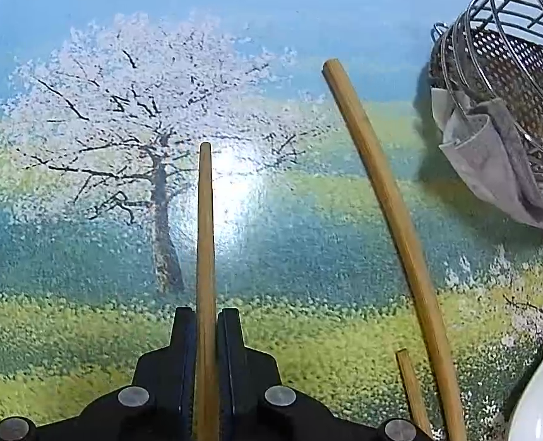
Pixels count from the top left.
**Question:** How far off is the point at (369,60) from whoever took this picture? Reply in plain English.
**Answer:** Its depth is about 7.2 inches.

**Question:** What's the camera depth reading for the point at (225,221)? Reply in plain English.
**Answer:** Approximately 6.0 inches.

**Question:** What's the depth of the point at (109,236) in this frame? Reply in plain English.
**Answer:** Roughly 5.6 inches from the viewpoint.

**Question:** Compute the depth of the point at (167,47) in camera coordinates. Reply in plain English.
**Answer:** Roughly 6.5 inches from the viewpoint.

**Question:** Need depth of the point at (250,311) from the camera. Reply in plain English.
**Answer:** I'd estimate 5.8 inches.

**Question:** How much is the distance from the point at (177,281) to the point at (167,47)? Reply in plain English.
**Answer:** They're about 4.3 inches apart.

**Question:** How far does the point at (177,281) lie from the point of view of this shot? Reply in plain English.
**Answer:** Roughly 5.7 inches.

